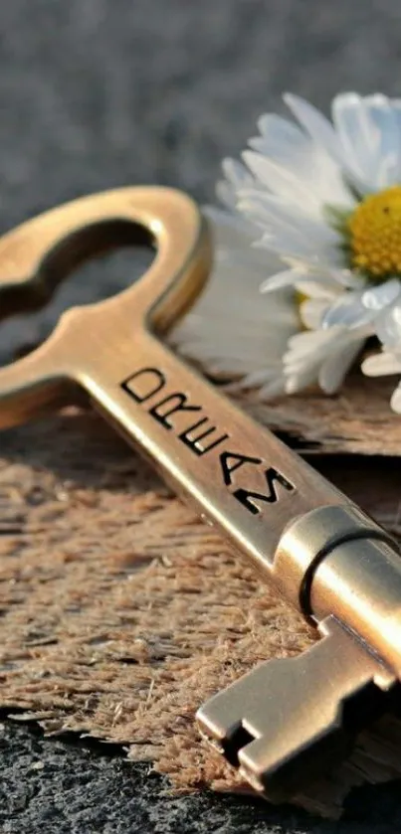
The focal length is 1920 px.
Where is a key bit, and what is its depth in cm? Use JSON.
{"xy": [299, 713], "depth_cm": 11.8}
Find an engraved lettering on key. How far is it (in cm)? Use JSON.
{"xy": [197, 437], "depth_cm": 13.8}
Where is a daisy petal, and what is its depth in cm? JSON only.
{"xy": [338, 366], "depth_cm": 14.9}
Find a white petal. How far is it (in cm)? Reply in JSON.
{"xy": [282, 182], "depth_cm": 15.2}
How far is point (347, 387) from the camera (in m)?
0.152
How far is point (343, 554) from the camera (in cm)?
12.5
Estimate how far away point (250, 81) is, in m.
0.199
